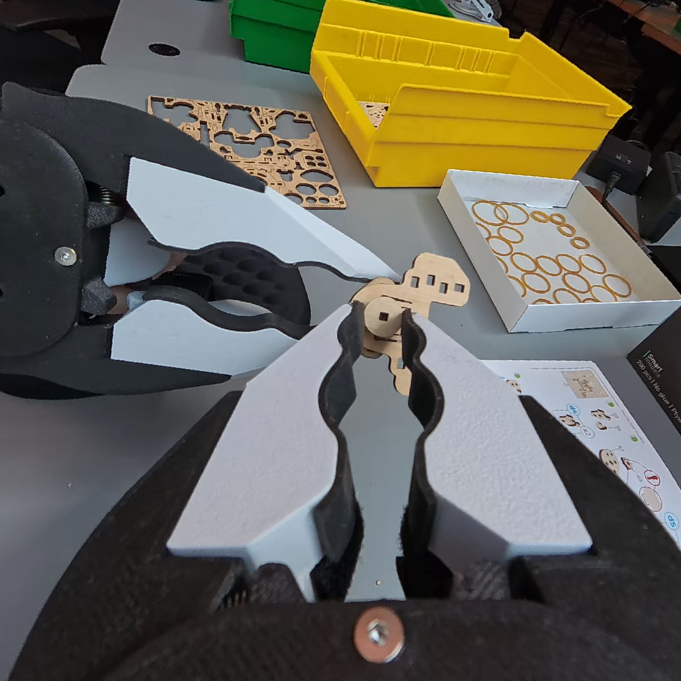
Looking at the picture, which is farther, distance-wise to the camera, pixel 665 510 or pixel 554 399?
pixel 554 399

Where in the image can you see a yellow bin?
[459,129]

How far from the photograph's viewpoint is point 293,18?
1.769 ft

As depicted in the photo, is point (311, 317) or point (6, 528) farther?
point (311, 317)

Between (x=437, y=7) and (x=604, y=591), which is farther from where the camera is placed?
(x=437, y=7)

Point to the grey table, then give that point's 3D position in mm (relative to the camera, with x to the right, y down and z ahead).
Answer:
(25, 466), at (-149, 62, 218)

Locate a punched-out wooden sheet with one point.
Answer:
(255,150)

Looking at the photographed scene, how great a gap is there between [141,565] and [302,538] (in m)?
0.02

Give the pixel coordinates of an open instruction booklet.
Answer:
(587,429)

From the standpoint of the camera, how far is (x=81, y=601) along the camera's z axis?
0.200 ft

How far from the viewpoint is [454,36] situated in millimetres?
509

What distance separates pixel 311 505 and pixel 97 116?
0.13 metres

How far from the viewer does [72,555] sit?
0.20 metres

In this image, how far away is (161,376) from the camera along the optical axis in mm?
160

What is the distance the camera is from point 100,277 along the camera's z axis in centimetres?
15.8

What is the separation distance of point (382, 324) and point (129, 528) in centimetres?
10.4

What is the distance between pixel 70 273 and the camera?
0.14 m

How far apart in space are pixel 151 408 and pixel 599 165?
595mm

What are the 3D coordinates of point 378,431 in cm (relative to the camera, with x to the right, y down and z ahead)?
(2.5, 5.7, 25.4)

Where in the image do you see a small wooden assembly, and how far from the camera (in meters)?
(437, 281), 0.159 meters

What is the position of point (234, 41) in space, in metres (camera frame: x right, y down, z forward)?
(-0.144, -0.424, 0.618)

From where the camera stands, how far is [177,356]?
0.522 feet
